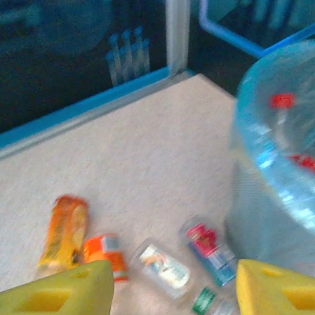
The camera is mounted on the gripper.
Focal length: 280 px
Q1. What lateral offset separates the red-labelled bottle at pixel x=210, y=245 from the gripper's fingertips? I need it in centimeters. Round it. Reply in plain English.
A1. Relative to the jaws, the side-to-side position of the red-labelled bottle at pixel x=210, y=245 is 6 cm to the right.

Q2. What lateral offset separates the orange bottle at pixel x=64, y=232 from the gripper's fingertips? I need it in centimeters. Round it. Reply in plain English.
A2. Relative to the jaws, the side-to-side position of the orange bottle at pixel x=64, y=232 is 17 cm to the left.

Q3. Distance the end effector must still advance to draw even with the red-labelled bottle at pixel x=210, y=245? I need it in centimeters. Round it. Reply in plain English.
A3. The approach depth from the fingertips to the red-labelled bottle at pixel x=210, y=245 is about 26 cm.

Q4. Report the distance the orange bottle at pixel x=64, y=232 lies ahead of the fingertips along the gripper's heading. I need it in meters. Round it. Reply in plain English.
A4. The orange bottle at pixel x=64, y=232 lies ahead of the gripper tips, along the gripper axis, by 0.28 m.

